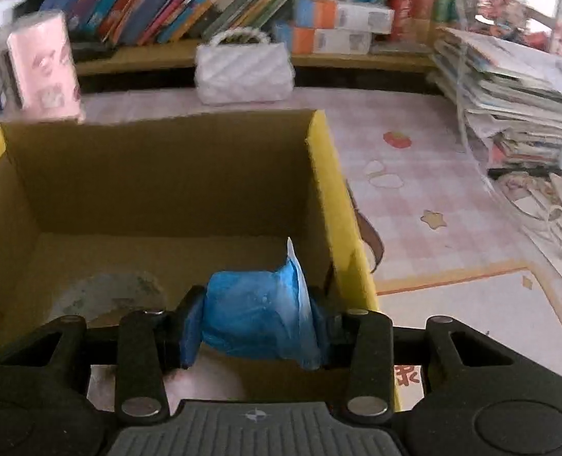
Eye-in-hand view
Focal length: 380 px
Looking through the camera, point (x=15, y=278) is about 25 centimeters away.
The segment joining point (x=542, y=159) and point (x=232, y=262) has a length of 40 centimeters.
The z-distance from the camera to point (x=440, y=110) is 50 centimeters.
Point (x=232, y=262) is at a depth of 29 centimeters.
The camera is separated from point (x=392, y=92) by 53 centimeters.
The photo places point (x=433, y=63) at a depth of 54 centimeters.
